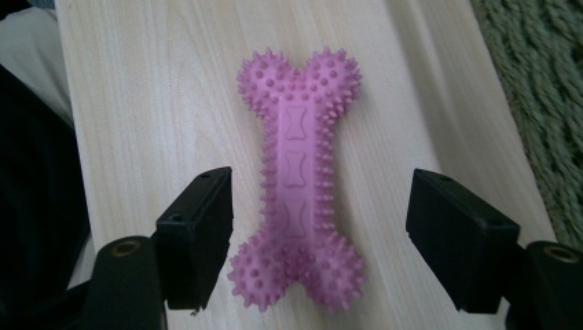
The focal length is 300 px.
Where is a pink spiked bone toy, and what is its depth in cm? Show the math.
Pixel: (296, 250)
Edge pixels: (296, 69), (296, 279)
Size in pixels = 279 - 69 = 210 px
True size ≈ 9.3 cm
Distance = focal length · true size / size in pixels = 300 · 9.3 / 210 = 13.3 cm
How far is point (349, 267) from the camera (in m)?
0.121
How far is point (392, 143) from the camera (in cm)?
15.5
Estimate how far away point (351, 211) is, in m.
0.151
